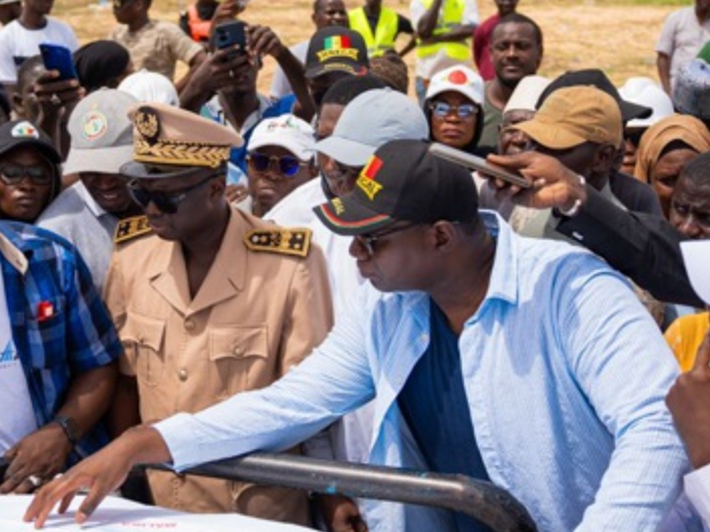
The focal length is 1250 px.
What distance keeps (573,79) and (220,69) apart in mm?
1670

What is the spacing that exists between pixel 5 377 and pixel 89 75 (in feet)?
12.3

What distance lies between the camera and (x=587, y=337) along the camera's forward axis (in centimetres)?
299

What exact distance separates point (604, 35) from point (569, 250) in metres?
21.8

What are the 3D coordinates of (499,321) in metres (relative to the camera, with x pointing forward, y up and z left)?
(3.13, -0.14, -0.35)

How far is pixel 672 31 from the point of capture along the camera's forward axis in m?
10.9

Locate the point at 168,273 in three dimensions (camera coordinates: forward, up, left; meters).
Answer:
(3.91, -0.02, 0.59)

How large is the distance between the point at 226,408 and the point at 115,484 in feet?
1.31

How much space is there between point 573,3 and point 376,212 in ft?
90.4

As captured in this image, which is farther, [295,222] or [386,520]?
[295,222]

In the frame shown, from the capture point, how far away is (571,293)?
3.04 meters

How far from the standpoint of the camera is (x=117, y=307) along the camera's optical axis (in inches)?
159

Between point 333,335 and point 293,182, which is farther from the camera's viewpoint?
point 293,182

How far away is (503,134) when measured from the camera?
5.35 metres

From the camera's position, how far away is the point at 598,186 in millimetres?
4665

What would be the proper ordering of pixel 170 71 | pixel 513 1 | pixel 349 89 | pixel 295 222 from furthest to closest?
pixel 513 1
pixel 170 71
pixel 349 89
pixel 295 222

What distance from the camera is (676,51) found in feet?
35.8

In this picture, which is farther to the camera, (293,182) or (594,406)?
(293,182)

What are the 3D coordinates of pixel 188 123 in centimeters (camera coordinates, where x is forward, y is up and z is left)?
(383, 44, 51)

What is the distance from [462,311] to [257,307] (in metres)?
0.86

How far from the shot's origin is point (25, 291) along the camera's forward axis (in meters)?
3.60

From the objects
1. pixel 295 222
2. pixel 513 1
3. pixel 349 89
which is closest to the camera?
pixel 295 222

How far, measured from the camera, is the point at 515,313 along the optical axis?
10.2 ft
